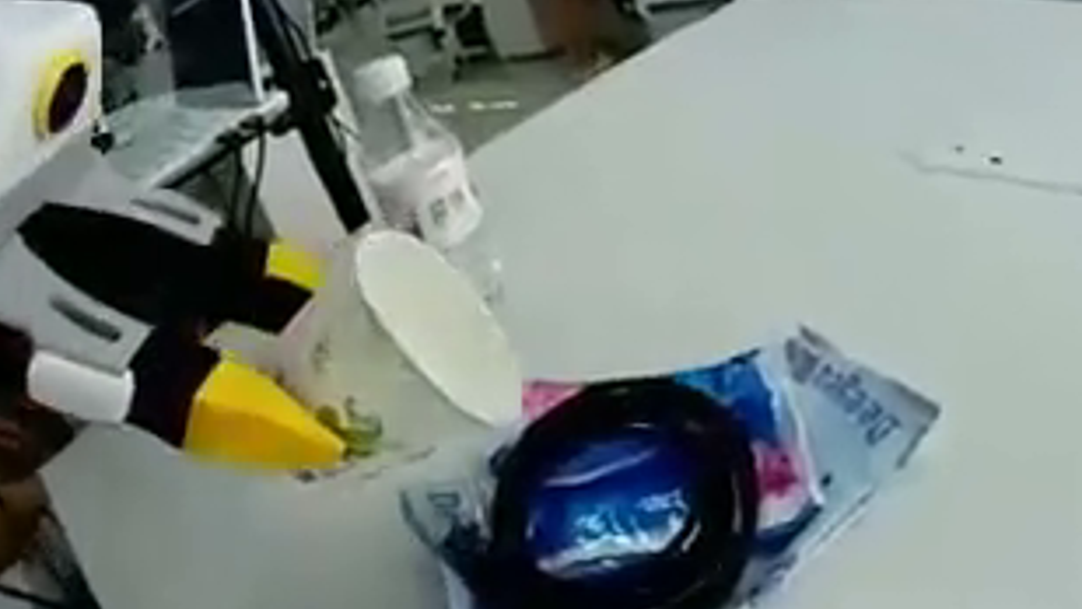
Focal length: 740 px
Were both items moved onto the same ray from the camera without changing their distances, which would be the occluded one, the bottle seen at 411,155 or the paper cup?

the bottle

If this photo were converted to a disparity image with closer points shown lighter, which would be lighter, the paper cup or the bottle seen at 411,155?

the paper cup

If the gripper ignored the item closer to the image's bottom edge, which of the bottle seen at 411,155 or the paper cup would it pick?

the bottle

